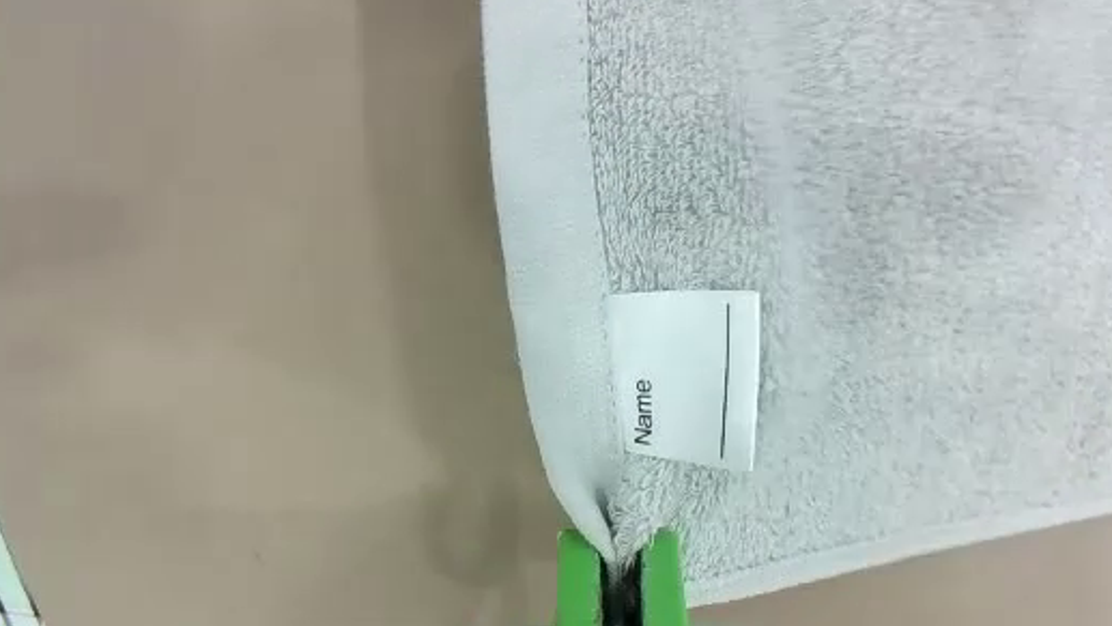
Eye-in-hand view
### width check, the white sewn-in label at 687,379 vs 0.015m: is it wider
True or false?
True.

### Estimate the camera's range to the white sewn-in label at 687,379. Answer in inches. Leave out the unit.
6.1

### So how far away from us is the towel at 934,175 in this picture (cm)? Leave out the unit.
14.4

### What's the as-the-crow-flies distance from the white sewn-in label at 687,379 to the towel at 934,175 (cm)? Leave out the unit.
6.6

